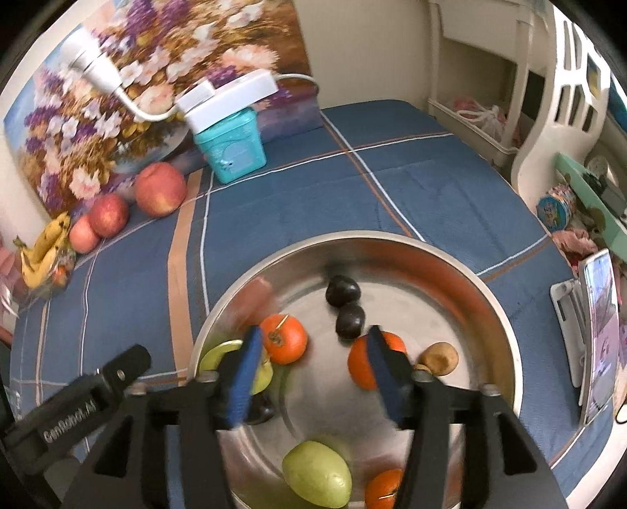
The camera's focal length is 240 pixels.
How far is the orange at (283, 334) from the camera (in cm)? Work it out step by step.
Real span ~ 3.5 cm
Endpoints: (274, 314), (295, 360)
Span in pixels = sqrt((295 - 274)**2 + (360 - 314)**2) = 51 px
Depth = focal length * real span / span in pixels = 240 * 3.5 / 51 = 16.5 cm
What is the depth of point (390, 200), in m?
0.232
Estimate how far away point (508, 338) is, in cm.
11.8
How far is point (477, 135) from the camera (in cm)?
29.4
